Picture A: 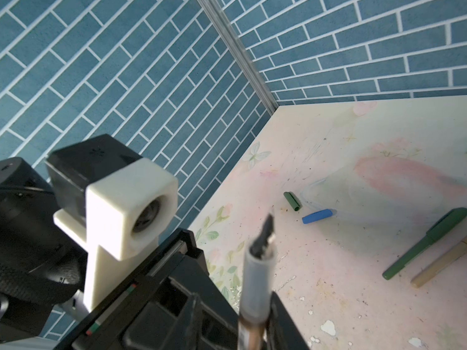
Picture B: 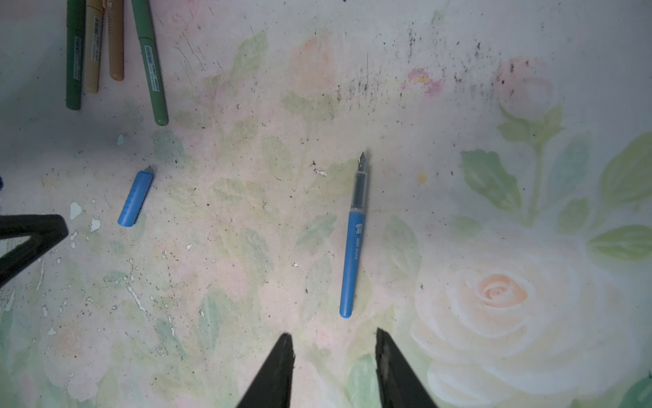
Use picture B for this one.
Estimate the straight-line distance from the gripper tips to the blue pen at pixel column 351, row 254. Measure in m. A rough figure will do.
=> Approximately 0.09 metres.
